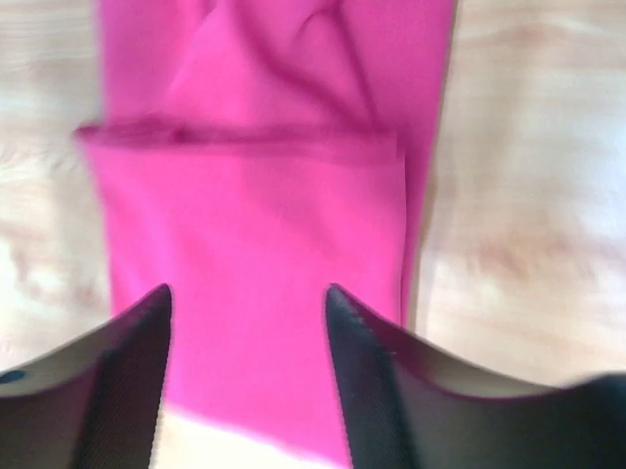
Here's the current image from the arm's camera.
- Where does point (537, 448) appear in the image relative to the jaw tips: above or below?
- below
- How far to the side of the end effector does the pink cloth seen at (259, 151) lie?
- 0.4 cm right
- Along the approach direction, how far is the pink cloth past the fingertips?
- 8.2 cm
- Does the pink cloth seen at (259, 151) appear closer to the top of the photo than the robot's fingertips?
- yes
